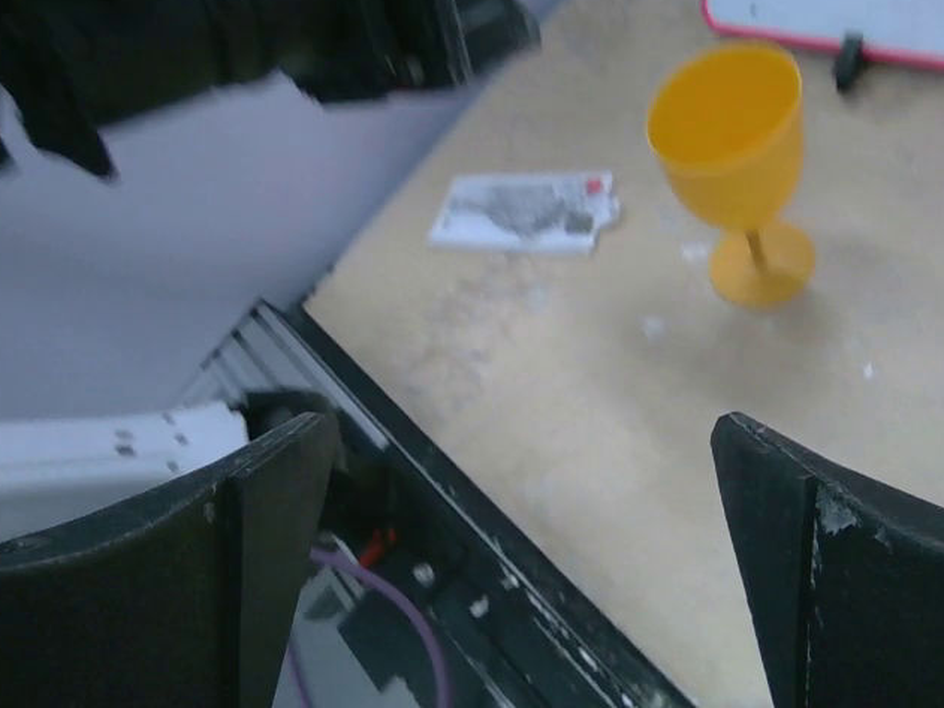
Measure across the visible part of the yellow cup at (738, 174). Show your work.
Physical size ≈ 7.3 cm
Edge pixels: (668, 179), (801, 170)
Size in the image = √((801 − 668)² + (179 − 170)²) = 133 px
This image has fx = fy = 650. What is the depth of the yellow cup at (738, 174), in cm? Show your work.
Distance from the camera = focal length × physical size ÷ size in the image = 650 × 7.3 ÷ 133 = 35.7 cm
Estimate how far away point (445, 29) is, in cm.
25.3
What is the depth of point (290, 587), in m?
0.123
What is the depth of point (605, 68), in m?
0.631
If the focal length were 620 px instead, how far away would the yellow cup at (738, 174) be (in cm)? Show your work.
Distance from the camera = focal length × physical size ÷ size in the image = 620 × 7.3 ÷ 133 = 34.0 cm
